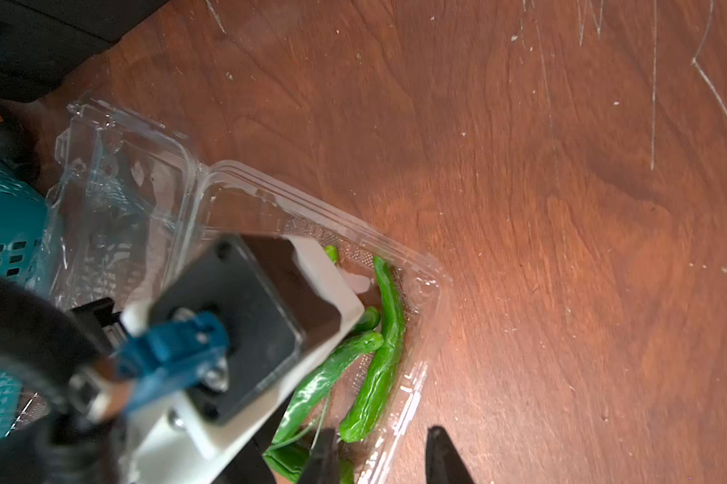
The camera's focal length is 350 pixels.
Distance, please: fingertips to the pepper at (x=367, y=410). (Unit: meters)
0.108 m
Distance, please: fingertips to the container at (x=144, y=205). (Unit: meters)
0.249 m
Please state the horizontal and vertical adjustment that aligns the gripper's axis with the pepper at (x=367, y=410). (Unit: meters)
left by 0.016 m / down by 0.074 m
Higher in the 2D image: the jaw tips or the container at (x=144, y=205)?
the container at (x=144, y=205)
